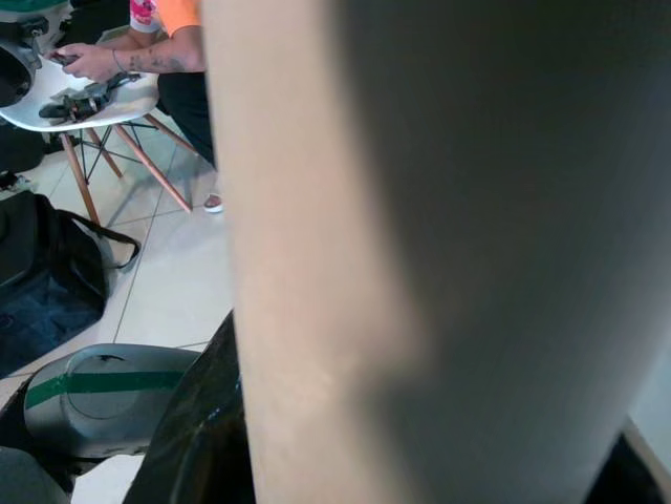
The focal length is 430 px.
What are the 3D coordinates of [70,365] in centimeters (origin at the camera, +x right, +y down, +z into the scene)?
(-19.2, 8.5, 30.8)

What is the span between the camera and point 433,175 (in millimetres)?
46

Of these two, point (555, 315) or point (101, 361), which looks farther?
point (101, 361)

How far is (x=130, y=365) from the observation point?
317 millimetres

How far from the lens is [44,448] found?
286mm

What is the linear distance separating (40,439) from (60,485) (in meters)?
0.033

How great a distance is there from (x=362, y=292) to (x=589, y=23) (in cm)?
3.6

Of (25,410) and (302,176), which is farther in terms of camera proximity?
(25,410)

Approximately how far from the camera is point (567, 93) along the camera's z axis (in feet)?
0.141

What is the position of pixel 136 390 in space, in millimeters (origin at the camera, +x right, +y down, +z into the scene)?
(-142, 102, 305)

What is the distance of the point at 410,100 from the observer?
44 mm

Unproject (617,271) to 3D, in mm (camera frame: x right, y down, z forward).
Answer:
(33, 3, 50)

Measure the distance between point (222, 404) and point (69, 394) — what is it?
0.959 feet

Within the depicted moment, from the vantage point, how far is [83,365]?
1.010 ft

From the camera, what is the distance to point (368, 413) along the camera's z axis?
5.4 centimetres

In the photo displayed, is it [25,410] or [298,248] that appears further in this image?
[25,410]

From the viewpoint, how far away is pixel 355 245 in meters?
0.048

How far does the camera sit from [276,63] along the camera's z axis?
46mm

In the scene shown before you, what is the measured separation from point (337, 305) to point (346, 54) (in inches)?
1.09

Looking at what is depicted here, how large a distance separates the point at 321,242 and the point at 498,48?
0.088ft

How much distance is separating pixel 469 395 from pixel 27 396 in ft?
1.127
